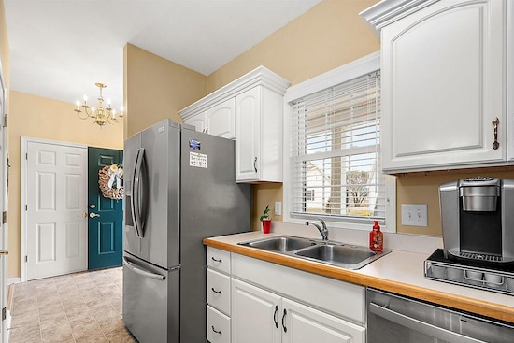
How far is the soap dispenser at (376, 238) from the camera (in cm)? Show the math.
Opposite edges: (376, 220), (376, 253)
Physical size ≈ 20.5 cm
Apparent size = 253 − 220 = 33 px
Focal length ≈ 250 px
Distance from the camera = focal length × physical size ÷ apparent size = 250 × 20.5 ÷ 33 = 155.3 cm
